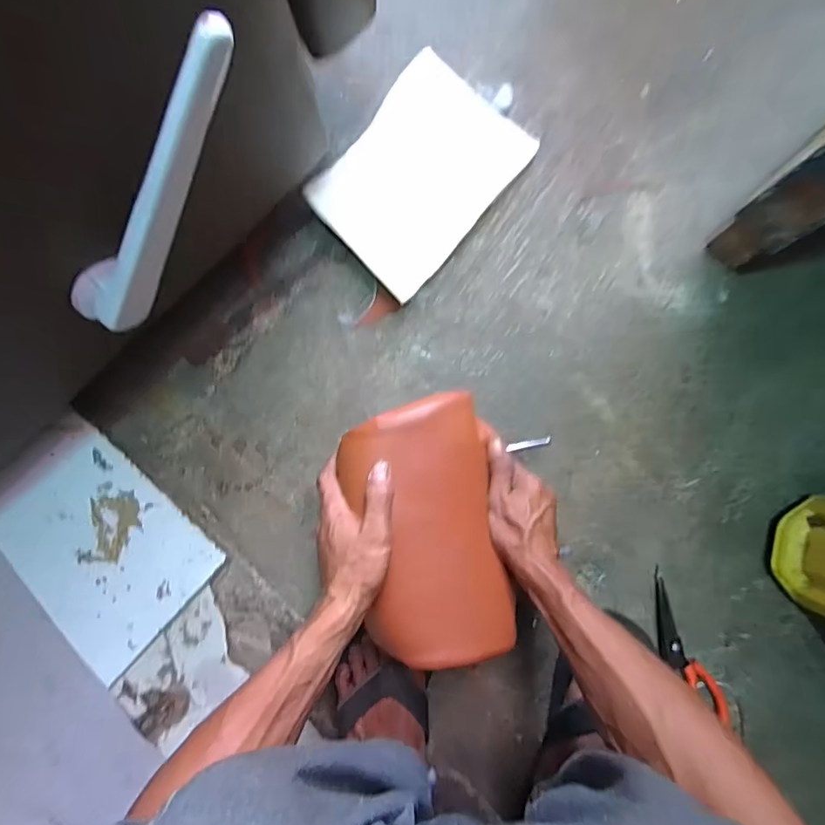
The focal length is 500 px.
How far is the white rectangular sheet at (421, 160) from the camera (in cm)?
53.6
